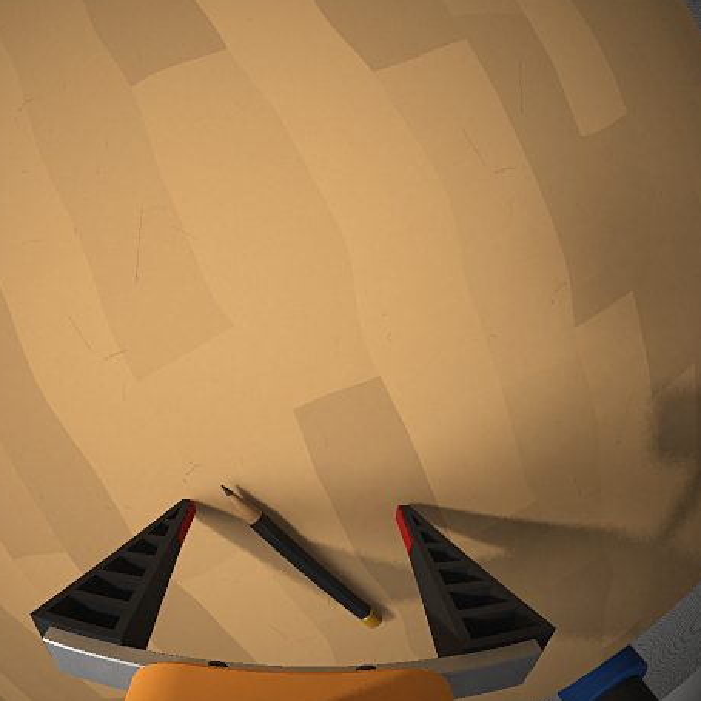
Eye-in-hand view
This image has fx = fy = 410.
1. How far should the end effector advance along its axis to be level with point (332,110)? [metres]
0.006
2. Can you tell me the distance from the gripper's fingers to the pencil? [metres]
0.024
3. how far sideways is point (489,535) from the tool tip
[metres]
right by 0.095
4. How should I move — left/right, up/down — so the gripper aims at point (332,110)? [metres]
right by 0.014 and up by 0.160
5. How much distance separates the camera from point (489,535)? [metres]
0.175
